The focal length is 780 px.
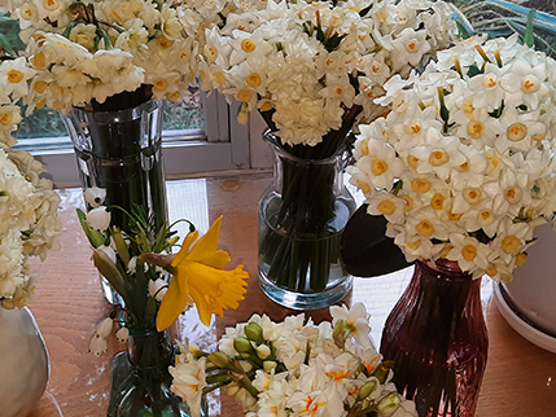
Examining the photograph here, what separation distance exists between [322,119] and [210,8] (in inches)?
6.9

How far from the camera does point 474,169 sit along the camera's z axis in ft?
1.91

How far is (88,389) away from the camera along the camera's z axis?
3.06ft

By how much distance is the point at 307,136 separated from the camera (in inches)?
29.9

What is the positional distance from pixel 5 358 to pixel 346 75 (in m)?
0.44

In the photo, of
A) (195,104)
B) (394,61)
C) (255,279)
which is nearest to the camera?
(394,61)

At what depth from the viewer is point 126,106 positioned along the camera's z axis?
2.81ft

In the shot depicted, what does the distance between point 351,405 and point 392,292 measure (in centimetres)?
44

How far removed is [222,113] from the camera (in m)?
1.31

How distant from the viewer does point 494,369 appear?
0.96 meters

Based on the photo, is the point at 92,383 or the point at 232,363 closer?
the point at 232,363

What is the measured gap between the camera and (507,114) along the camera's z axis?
60 cm

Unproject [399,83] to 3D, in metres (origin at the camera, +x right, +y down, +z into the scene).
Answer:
(0.10, -0.10, 0.65)

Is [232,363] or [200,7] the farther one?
[200,7]

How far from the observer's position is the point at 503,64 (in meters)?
0.65

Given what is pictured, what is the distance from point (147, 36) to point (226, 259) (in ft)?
0.82

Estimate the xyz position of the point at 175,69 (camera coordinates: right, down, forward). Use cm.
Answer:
(-10, -14, 80)

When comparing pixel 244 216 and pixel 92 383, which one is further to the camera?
pixel 244 216

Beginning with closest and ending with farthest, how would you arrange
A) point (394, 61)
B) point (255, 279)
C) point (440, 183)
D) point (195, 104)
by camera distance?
point (440, 183) < point (394, 61) < point (255, 279) < point (195, 104)

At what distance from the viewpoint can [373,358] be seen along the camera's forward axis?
69 cm

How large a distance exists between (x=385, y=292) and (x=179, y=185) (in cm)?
40

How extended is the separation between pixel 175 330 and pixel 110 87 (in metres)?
0.35

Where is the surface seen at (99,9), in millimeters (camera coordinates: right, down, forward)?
(-174, -194, 759)
